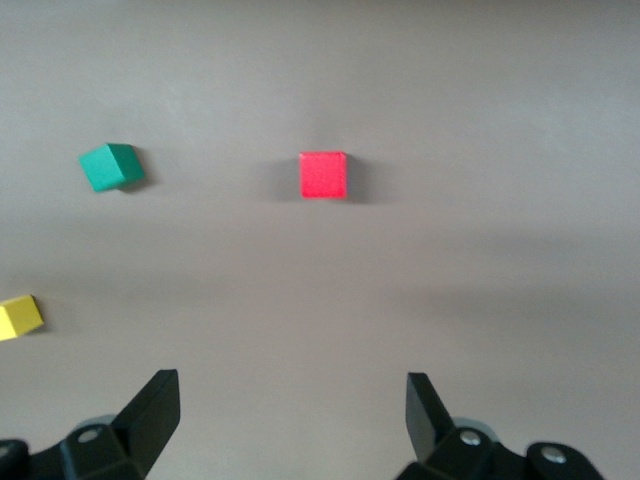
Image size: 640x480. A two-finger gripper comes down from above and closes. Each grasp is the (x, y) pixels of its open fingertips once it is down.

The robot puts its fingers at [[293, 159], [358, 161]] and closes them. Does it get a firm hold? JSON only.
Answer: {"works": true}

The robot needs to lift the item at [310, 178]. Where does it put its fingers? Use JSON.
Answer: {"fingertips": [[297, 174], [354, 174]]}

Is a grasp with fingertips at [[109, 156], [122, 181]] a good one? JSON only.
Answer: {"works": false, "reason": "too_narrow"}

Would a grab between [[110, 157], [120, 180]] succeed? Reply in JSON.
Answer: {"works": false, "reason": "too_narrow"}

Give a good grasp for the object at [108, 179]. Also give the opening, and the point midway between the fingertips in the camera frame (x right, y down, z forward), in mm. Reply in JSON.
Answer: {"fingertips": [[103, 141], [128, 195]], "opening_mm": 77, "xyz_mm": [-278, -98, 517]}

